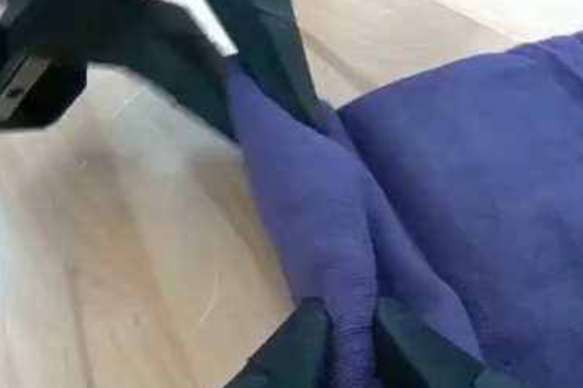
The gap from the gripper tips to the fabric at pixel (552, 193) is around 3 inches.
